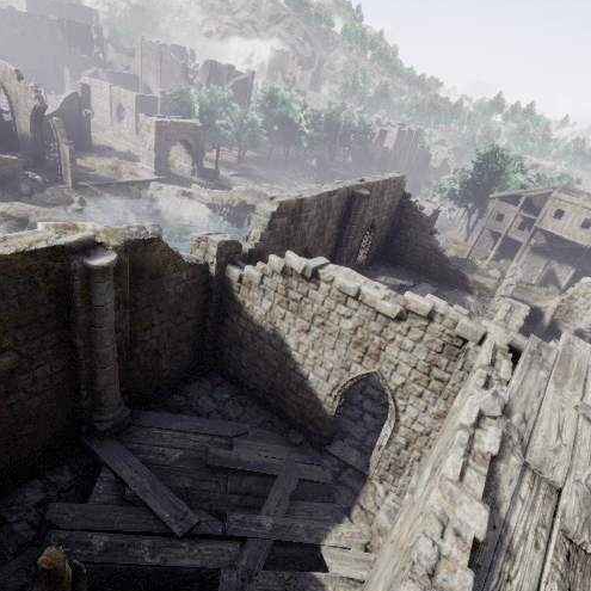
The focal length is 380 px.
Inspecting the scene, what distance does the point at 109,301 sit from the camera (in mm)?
9990

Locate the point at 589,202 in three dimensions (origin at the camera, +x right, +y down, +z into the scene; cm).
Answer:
(2662, -842, 3285)

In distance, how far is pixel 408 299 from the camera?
32.6ft

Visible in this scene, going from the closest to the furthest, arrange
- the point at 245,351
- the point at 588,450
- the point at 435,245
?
1. the point at 588,450
2. the point at 245,351
3. the point at 435,245

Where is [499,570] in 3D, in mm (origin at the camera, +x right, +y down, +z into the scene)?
(2792, 3752, 4943)

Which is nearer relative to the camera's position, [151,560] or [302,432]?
[151,560]

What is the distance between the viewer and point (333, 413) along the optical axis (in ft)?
42.1

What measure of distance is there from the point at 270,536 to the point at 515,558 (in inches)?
276

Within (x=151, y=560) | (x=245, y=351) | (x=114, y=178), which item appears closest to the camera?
(x=151, y=560)

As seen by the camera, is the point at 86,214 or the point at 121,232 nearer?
the point at 121,232

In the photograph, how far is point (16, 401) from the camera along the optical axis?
977 centimetres

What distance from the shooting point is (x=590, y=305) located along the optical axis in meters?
23.5

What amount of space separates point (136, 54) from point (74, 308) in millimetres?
87989

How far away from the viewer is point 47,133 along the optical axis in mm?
45501

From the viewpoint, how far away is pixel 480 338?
9.04 m

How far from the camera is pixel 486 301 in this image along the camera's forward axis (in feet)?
89.4

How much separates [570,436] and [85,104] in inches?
2219

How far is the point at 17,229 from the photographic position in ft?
96.2

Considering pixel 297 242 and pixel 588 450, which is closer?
pixel 588 450

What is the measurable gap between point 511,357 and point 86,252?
10.5m

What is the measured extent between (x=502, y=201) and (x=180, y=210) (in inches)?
1443

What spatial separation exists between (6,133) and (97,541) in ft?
154

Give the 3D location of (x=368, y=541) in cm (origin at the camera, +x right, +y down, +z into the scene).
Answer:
(219, 733, 1109)
